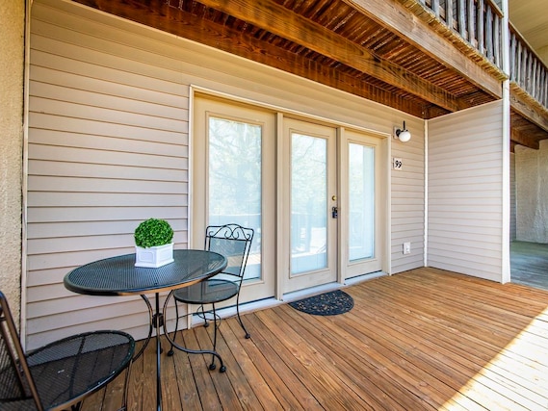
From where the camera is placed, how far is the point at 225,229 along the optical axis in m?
2.50

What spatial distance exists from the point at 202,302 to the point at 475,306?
9.17 feet

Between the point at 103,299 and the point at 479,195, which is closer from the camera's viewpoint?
the point at 103,299

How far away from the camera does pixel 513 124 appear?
4.73 m

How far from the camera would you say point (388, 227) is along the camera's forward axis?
11.9 ft

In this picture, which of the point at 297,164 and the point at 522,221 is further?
the point at 522,221

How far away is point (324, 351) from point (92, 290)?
156 centimetres

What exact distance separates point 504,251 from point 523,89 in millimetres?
2475

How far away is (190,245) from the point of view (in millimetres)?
2210

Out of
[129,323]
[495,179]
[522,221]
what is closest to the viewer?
[129,323]

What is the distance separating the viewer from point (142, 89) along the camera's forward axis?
2046mm

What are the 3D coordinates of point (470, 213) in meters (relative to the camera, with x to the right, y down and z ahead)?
(2.96, 0.12, 3.60)

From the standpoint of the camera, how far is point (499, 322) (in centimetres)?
220

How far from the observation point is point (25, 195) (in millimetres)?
1660

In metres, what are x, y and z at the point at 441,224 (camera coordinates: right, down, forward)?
(2.74, 0.31, 3.92)

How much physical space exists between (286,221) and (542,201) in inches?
292

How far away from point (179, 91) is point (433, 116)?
399cm

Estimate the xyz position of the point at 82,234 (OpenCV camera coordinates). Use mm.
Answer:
(-1398, 212, 1863)

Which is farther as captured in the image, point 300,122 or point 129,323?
point 300,122

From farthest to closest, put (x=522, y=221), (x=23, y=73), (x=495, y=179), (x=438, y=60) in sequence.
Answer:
(x=522, y=221) → (x=495, y=179) → (x=438, y=60) → (x=23, y=73)

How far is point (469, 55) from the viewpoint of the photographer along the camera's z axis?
8.96 feet

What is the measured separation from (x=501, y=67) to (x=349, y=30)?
2.59 metres

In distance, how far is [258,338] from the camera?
2.04m
